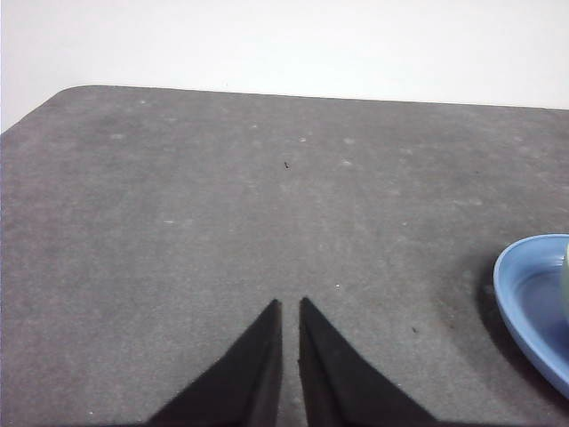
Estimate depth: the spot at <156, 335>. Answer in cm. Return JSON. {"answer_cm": 25.6}
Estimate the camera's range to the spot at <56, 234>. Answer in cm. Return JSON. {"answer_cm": 33.2}
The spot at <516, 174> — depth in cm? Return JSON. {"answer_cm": 50.3}
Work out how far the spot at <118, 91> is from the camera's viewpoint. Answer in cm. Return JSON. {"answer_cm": 65.1}
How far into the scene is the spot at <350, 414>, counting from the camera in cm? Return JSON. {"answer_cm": 6.8}
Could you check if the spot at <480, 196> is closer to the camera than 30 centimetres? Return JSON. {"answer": false}
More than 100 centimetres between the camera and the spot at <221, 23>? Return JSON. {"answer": false}
